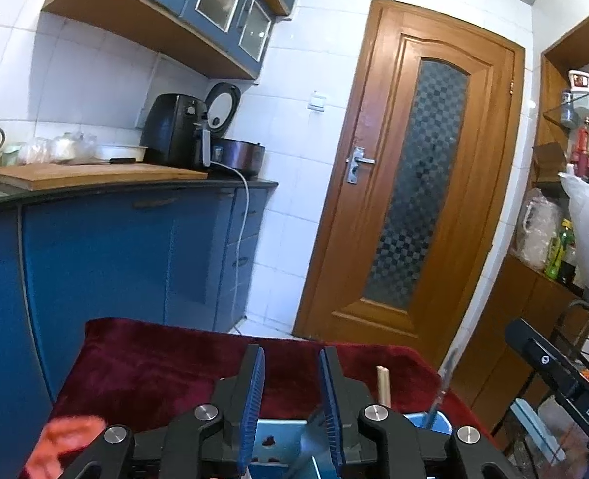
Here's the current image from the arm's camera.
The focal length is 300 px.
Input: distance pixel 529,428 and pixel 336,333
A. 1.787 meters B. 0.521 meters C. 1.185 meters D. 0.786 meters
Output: C. 1.185 meters
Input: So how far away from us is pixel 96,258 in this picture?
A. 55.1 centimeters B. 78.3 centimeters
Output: A. 55.1 centimeters
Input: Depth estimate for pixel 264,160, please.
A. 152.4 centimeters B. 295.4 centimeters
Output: A. 152.4 centimeters
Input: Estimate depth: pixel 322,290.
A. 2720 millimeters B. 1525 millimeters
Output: B. 1525 millimeters
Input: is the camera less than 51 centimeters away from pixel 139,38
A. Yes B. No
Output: B. No
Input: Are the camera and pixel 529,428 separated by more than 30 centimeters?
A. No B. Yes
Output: B. Yes
